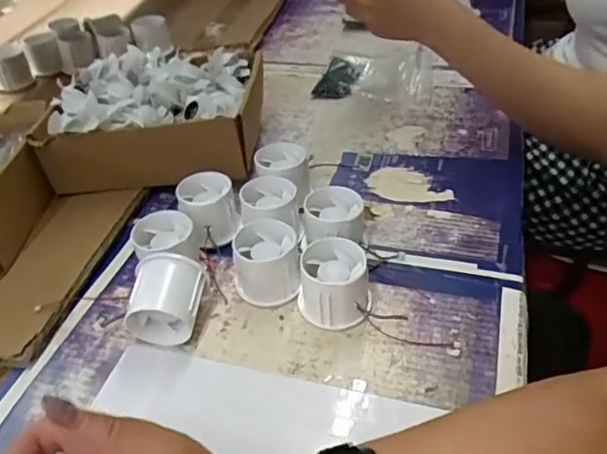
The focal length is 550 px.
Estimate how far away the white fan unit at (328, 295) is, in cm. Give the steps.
Endpoints: (334, 237), (334, 330)
Physical size ≈ 7.3 cm
Size in pixels = 330 - 237 = 93 px
Depth = focal length * physical size / size in pixels = 550 * 7.3 / 93 = 43.2 cm
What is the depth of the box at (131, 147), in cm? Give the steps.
Endpoints: (41, 167), (263, 101)
Physical size ≈ 25.2 cm
Size in pixels = sqrt((263 - 41)^2 + (167 - 101)^2) = 232 px
Depth = focal length * physical size / size in pixels = 550 * 25.2 / 232 = 59.7 cm
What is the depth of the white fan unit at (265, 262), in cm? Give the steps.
Endpoints: (265, 218), (265, 307)
Physical size ≈ 7.4 cm
Size in pixels = 307 - 218 = 89 px
Depth = focal length * physical size / size in pixels = 550 * 7.4 / 89 = 45.7 cm
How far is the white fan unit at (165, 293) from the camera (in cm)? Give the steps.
Endpoints: (175, 254), (154, 344)
Physical size ≈ 7.2 cm
Size in pixels = sqrt((175 - 154)^2 + (344 - 254)^2) = 92 px
Depth = focal length * physical size / size in pixels = 550 * 7.2 / 92 = 43.0 cm
